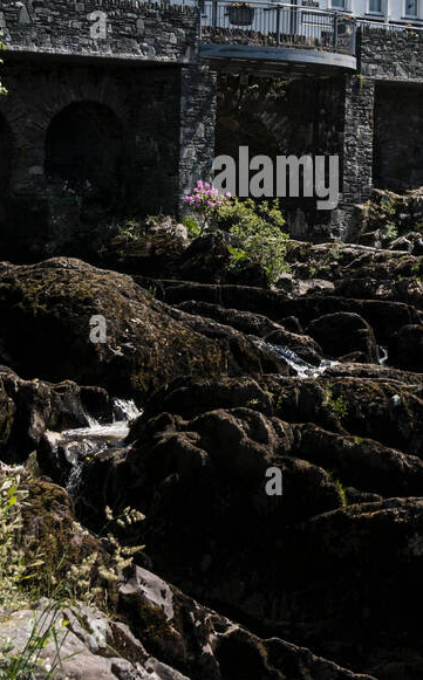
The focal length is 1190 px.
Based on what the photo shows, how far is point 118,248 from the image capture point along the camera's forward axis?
24.4m

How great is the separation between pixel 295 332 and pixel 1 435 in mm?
7635

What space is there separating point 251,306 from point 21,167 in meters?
7.86

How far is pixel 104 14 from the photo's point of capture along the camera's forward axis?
2461cm

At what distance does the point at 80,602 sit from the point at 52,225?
19627 mm

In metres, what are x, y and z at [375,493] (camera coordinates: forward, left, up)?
(9.62, -1.32, -1.22)

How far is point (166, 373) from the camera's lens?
15.3 meters

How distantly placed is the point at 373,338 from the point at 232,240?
20.2 ft

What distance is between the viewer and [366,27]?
95.3 ft

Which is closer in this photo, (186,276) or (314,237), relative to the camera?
(186,276)

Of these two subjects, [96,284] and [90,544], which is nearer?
[90,544]

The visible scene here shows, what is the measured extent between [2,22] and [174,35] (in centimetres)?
407

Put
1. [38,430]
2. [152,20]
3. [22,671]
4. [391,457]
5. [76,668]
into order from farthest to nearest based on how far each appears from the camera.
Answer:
[152,20] → [38,430] → [391,457] → [76,668] → [22,671]

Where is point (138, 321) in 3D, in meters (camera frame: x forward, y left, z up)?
(16.02, 0.97, 0.26)

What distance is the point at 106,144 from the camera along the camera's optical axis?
1104 inches

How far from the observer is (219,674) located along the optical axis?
24.2 ft

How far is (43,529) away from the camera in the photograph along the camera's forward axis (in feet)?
24.8

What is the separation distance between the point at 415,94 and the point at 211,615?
27.2m

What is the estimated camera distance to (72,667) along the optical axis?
5.61m

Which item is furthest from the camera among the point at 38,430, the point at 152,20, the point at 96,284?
the point at 152,20

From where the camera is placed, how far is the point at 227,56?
2592 cm

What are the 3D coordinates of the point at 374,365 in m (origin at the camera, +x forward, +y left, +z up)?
(14.72, -2.02, -0.31)

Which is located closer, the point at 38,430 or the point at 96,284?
the point at 38,430
